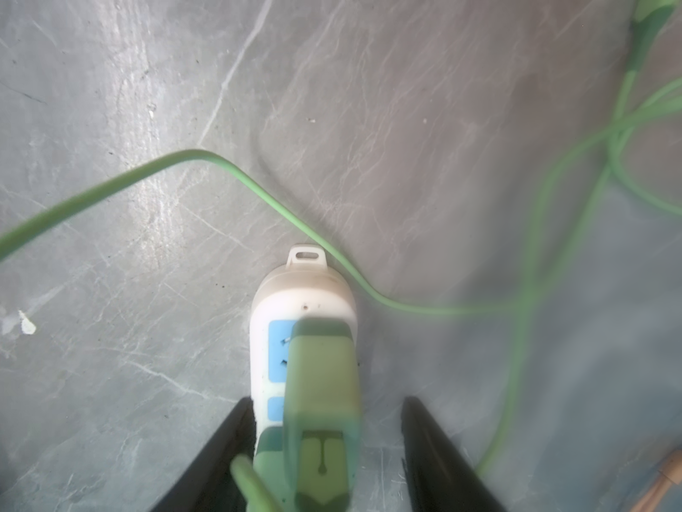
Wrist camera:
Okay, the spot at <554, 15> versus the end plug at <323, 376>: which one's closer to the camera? The end plug at <323, 376>, I think.
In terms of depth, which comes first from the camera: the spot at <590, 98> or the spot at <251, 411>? The spot at <251, 411> is in front.
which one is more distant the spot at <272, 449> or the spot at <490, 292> The spot at <490, 292> lies farther out.
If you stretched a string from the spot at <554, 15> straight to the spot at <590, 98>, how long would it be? Roughly 4.1 cm.
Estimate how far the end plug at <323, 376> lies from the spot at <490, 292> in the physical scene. Just about 11.8 cm.
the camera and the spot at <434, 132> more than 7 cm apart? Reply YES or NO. YES
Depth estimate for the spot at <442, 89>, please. Estimated at 13.1 cm.
